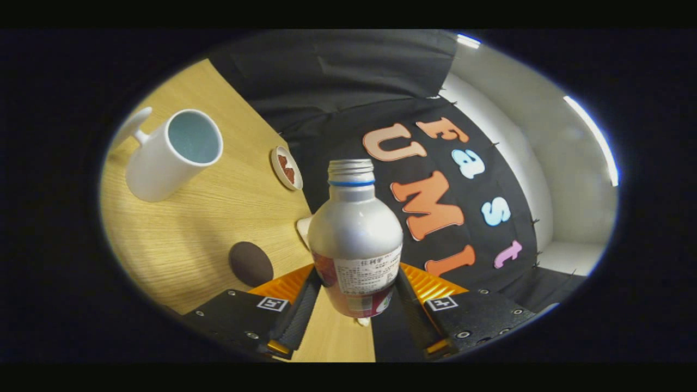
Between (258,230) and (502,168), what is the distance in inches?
47.96

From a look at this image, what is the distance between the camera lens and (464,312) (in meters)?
0.057

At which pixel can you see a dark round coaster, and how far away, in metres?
(251,263), 0.256 metres

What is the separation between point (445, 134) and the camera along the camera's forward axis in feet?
2.805

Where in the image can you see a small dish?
[286, 167]

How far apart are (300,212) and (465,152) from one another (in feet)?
3.038

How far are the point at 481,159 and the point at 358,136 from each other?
2.367 feet

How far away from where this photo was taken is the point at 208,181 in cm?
22.4

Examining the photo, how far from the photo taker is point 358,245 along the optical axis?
0.096 meters

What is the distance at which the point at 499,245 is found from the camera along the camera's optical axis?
0.710m

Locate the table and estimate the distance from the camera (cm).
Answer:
[218,218], 22.4 cm

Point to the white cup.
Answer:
[171, 155]

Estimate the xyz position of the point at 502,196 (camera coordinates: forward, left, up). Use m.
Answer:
(0.750, -0.840, 0.045)

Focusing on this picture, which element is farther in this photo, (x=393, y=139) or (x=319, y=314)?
(x=393, y=139)

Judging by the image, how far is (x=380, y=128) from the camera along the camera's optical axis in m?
0.908

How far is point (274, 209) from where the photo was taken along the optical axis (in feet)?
1.536

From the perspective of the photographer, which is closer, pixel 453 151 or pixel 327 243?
pixel 327 243

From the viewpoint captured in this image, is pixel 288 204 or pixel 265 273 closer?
pixel 265 273

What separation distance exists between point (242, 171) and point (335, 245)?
382 millimetres

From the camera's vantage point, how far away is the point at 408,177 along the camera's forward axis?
2.748ft

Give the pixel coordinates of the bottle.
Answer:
[356, 234]

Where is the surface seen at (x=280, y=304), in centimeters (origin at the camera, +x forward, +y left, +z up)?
(7.2, 3.8, -5.9)
